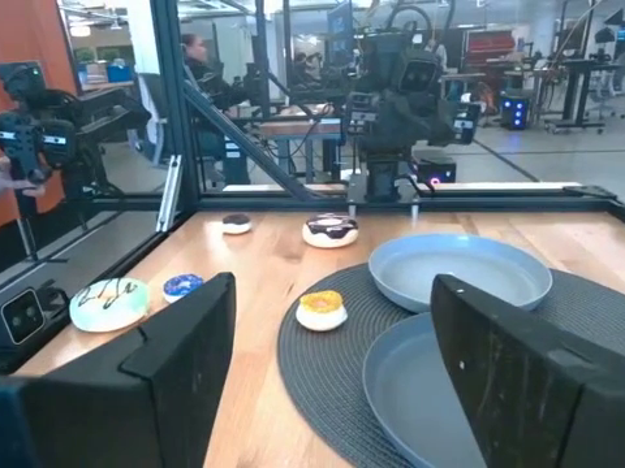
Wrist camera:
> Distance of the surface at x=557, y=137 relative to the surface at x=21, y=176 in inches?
175.0 inches
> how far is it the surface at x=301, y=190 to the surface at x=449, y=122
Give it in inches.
12.2 inches
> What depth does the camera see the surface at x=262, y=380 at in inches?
13.8 inches
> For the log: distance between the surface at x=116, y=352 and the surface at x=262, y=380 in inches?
12.0 inches
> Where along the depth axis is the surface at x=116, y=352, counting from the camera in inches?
2.5 inches
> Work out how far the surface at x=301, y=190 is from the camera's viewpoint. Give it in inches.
30.0 inches
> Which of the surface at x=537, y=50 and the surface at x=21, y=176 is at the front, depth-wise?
The surface at x=21, y=176
